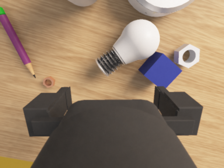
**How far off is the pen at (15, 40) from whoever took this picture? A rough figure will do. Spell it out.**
One hundred seventy-one millimetres

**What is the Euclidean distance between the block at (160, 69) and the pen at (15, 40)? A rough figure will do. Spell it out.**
One hundred seventy-two millimetres

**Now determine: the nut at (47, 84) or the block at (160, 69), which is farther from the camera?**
The nut

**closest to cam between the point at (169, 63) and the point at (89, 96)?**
The point at (169, 63)

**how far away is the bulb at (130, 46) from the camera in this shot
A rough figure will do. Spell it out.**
One hundred forty-eight millimetres

